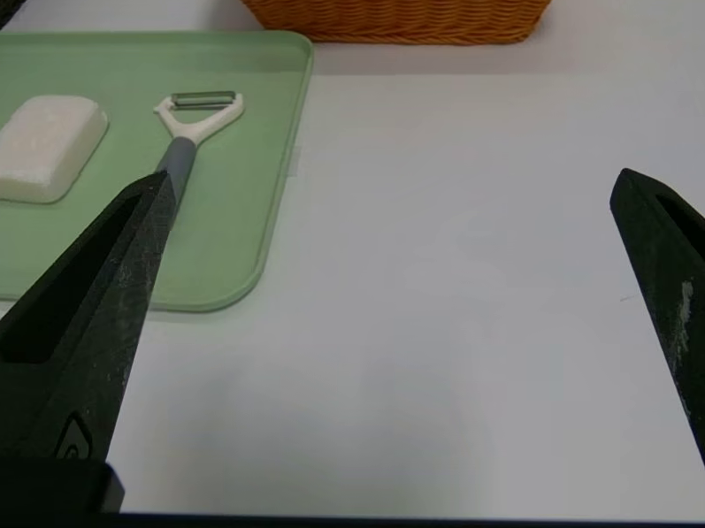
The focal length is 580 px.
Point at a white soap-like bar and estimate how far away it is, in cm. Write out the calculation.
Pixel: (28, 168)
Edges: (5, 198), (81, 97)
Apparent span = √((81 - 5)² + (198 - 97)²) = 126 px
Actual span ≈ 8.6 cm
Depth = focal length × actual span / apparent span = 580 × 8.6 / 126 = 39.6 cm
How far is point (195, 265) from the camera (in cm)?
33.9
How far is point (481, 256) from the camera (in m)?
0.329
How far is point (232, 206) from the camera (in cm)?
36.6
